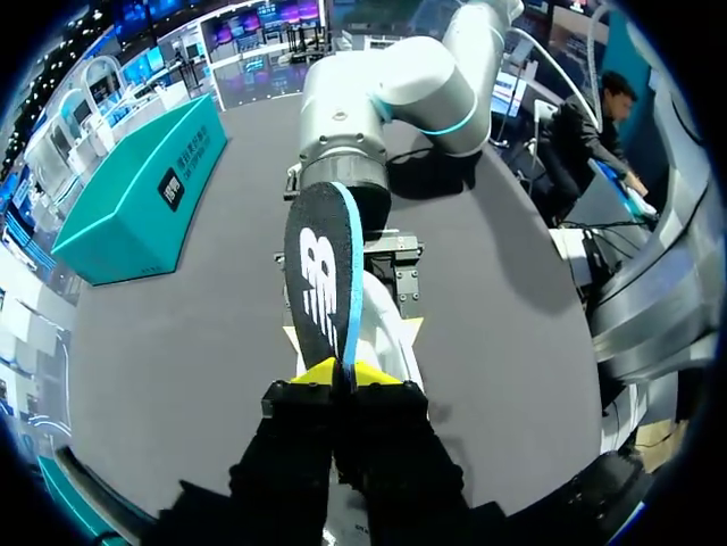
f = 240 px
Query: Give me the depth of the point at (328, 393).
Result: 3.1 in
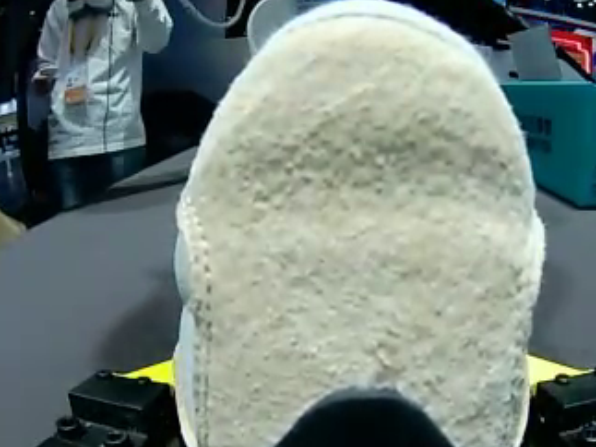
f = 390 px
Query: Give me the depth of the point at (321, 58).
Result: 2.4 in
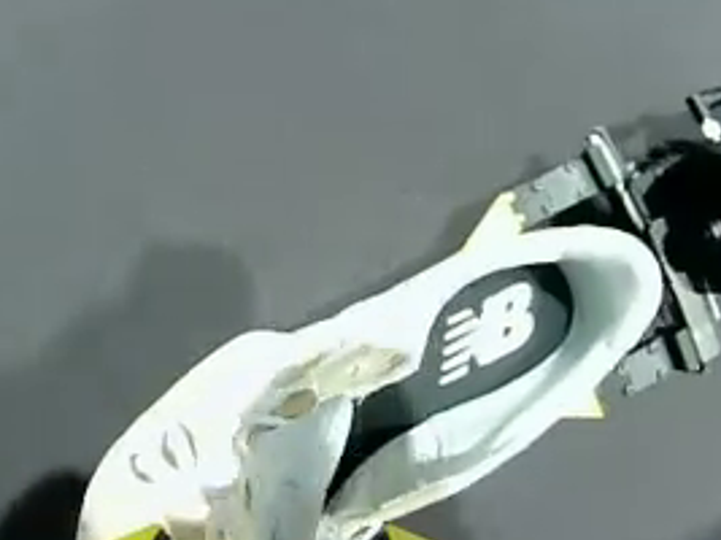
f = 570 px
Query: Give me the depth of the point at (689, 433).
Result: 12.7 in
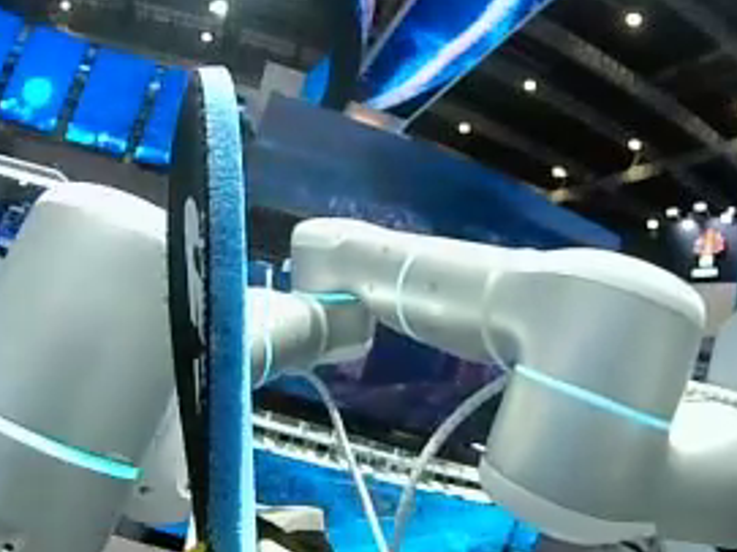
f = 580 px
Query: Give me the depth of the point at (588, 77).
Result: 226.5 in
